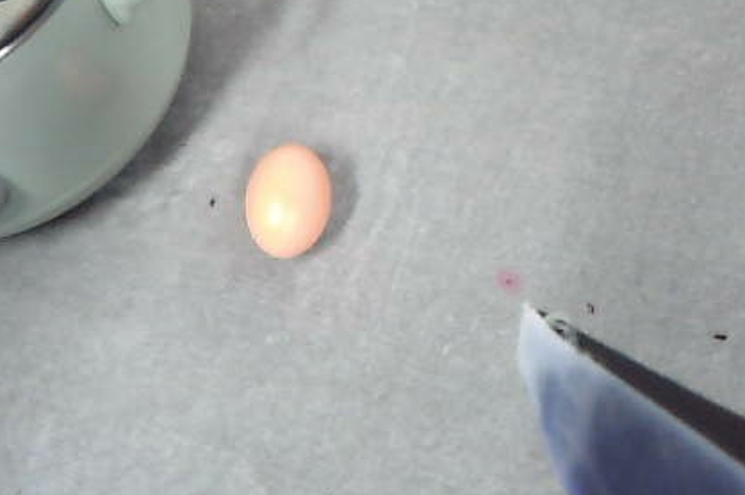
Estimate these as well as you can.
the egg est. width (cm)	4.4
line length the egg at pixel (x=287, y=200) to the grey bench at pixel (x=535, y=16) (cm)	17.6
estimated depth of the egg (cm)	38.4
